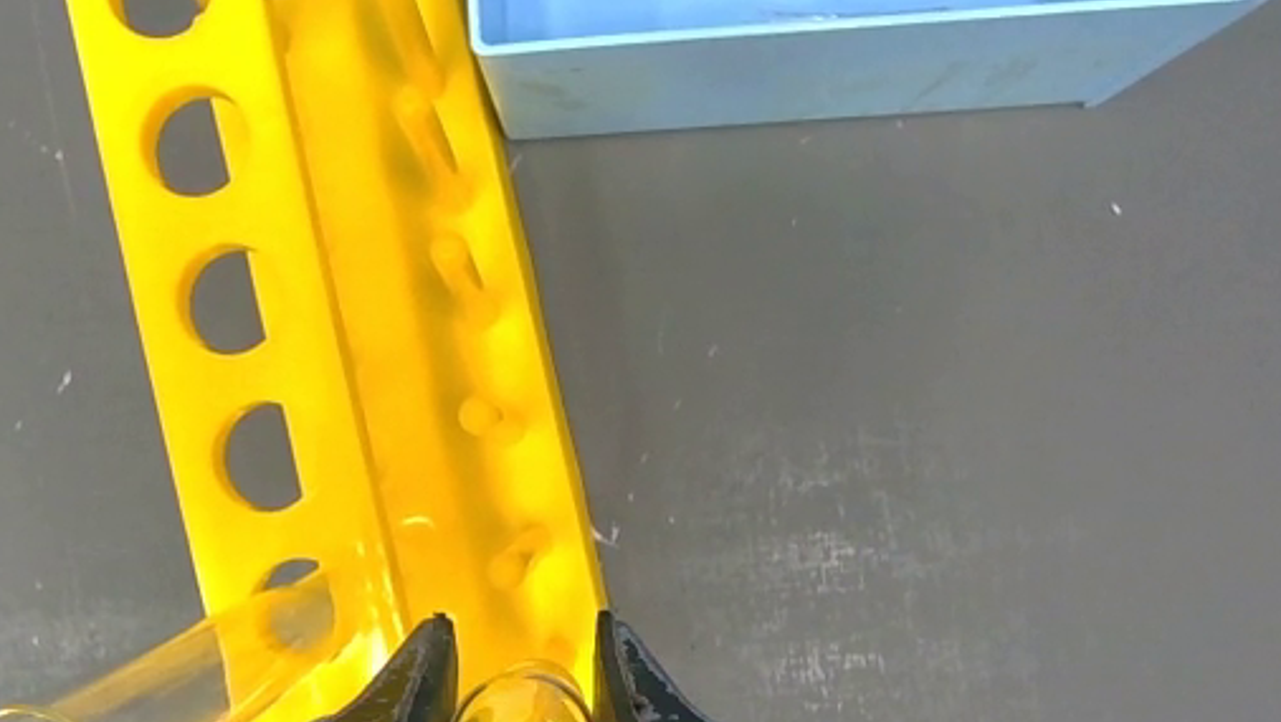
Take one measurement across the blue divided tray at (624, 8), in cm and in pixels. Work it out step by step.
True span ≈ 16.4 cm
Edge pixels: (472, 15), (1239, 15)
Apparent span = 1239 − 472 = 767 px
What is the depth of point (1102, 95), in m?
0.265
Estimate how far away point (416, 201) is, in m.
0.263
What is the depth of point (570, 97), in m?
0.243
